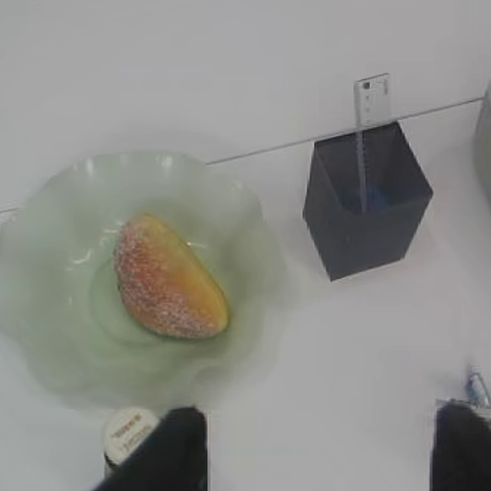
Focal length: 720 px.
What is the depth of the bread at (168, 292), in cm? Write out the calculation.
True size: about 10.6 cm
Opposite edges: (121, 231), (204, 338)
Apparent size = sqrt((204 - 121)^2 + (338 - 231)^2) = 135 px
Distance = focal length * true size / apparent size = 720 * 10.6 / 135 = 56.5 cm
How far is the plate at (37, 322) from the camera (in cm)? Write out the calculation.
True size: about 21.8 cm
Opposite edges: (27, 366), (249, 191)
Apparent size = sqrt((249 - 27)^2 + (366 - 191)^2) = 283 px
Distance = focal length * true size / apparent size = 720 * 21.8 / 283 = 55.5 cm
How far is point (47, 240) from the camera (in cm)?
58.0
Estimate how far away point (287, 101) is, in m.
0.71
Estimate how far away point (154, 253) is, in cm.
54.4
